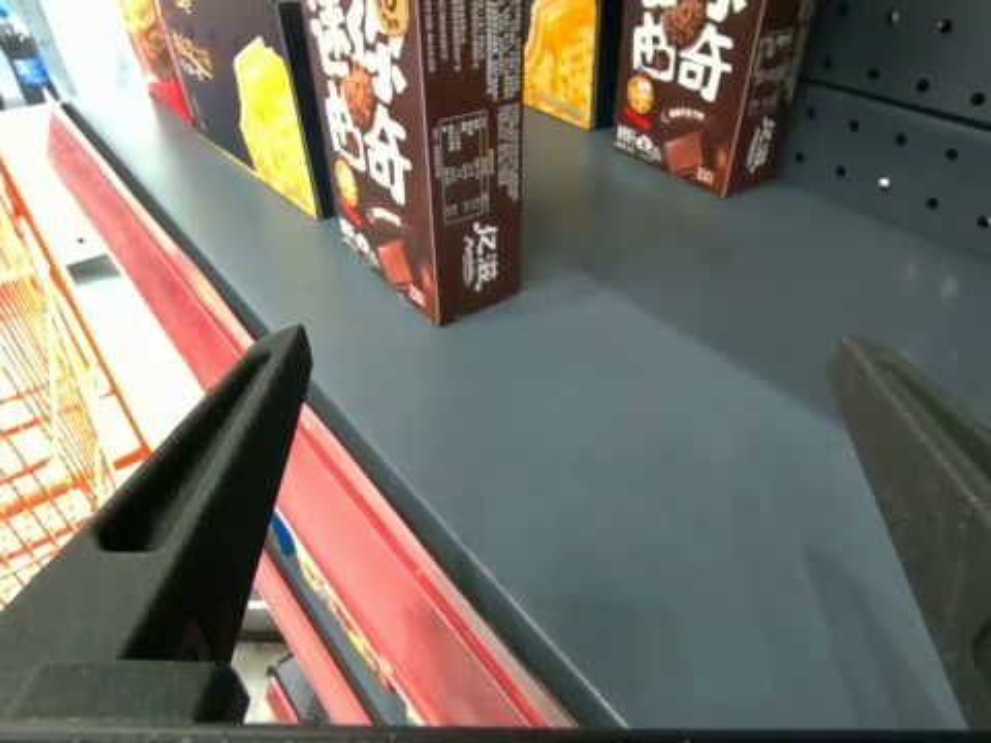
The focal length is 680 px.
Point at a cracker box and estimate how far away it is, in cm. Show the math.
Pixel: (709, 50)
Edges: (622, 89), (789, 99)
Size in pixels = √((789 − 622)² + (99 − 89)²) = 167 px
Physical size ≈ 10.1 cm
Distance = focal length × physical size ÷ size in pixels = 680 × 10.1 ÷ 167 = 41.1 cm
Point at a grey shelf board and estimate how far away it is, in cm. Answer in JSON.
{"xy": [595, 434], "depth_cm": 25.7}
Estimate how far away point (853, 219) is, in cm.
37.5
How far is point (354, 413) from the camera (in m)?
0.263
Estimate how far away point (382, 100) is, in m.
0.258
